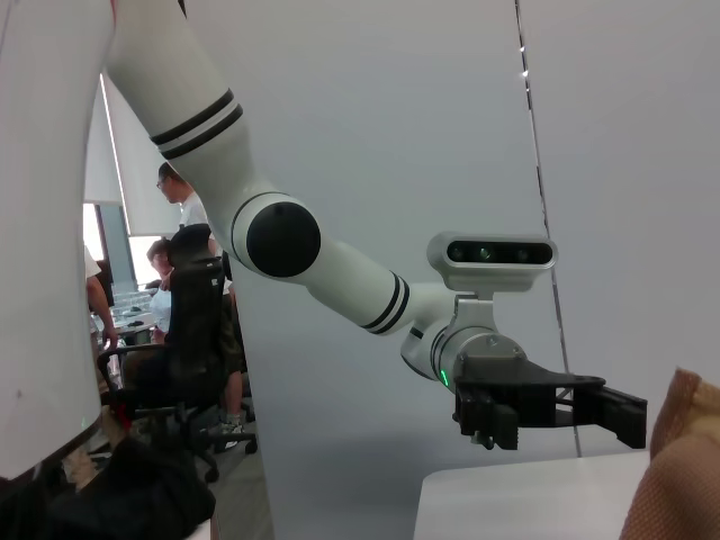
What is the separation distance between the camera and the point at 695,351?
831 millimetres

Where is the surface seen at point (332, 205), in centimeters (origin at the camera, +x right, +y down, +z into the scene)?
(-4.6, -8.7, 88.8)

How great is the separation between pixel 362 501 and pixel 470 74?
578 mm

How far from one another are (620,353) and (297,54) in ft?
1.81

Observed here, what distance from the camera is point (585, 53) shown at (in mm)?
810

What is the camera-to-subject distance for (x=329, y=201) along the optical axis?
0.89 meters

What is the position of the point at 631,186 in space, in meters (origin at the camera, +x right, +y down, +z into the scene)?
(0.315, -0.102, 0.820)

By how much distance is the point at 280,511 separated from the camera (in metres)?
0.95

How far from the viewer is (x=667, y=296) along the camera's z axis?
82.8cm

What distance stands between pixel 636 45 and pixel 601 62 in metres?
0.04

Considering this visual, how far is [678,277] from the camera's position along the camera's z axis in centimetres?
82.3

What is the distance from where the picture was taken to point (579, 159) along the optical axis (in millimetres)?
825

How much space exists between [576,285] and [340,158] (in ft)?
1.11

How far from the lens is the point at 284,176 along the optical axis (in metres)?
0.89

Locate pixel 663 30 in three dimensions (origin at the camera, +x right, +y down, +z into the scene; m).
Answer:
(0.340, -0.277, 0.792)

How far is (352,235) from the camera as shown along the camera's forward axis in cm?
88.8

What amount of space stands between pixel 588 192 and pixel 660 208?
0.08 metres

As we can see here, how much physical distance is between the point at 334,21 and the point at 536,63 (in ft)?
0.83
